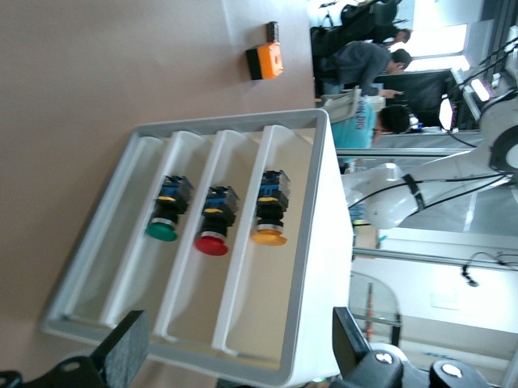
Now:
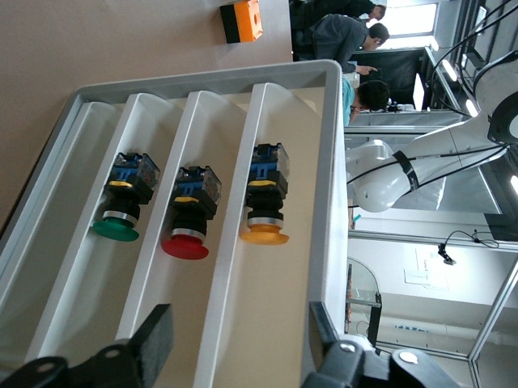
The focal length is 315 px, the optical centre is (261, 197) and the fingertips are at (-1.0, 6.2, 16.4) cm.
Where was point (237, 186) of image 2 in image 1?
[249, 201]
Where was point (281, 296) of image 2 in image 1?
[278, 282]
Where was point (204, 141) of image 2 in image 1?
[228, 166]
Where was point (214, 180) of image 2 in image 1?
[233, 197]
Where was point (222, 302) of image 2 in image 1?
[234, 287]
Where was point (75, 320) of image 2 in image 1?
[132, 296]
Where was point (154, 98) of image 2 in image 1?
[191, 134]
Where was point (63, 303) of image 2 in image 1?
[124, 284]
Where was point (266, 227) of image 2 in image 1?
[270, 231]
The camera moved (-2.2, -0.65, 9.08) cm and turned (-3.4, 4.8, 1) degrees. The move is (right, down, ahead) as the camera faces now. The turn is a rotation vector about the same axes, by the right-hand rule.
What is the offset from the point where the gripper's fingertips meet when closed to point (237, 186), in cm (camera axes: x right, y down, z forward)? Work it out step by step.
Same point in image 1: (249, 201)
Lens distortion: small, but the point shifts too little to triangulate reliably
Estimated depth ≈ 24.6 cm
Right of the camera = (x - centre x) * depth / focal length = (237 - 261) * 24.6 / 315 = -1.9 cm
Down from the camera = (y - centre y) * depth / focal length = (186 - 197) * 24.6 / 315 = -0.9 cm
From the fingertips = (right, down, depth) - fingertips = (-1.9, -0.9, 24.6) - (-1.0, 6.2, 16.4) = (-0.9, -7.1, 8.2) cm
Between the fingers? no
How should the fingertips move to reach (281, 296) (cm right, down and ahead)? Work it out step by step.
Same point in image 1: (278, 282)
Lens distortion: small
Corrected for the turn = (278, 282) rotated by (3.4, -4.8, -1) degrees = (253, 262)
Shift in y = 262 - 296 = -34 px
Pixels from centre = 262 - 197 = 65 px
Depth = (focal length * move down - pixels from centre * move ahead) / shift = (315 * (-0.65) - 65 * 9.08) / (-34) = (-204.75 - 590.2) / (-34) = -794.95 / (-34) = 23.4 cm
Right of the camera = (x - centre x) * depth / focal length = (281 - 261) * 23.4 / 315 = 1.5 cm
Down from the camera = (y - centre y) * depth / focal length = (296 - 197) * 23.4 / 315 = 7.4 cm
From the fingertips = (right, down, depth) - fingertips = (1.5, 7.4, 23.4) - (-1.0, 6.2, 16.4) = (2.5, 1.2, 7.0) cm
Between the fingers? no
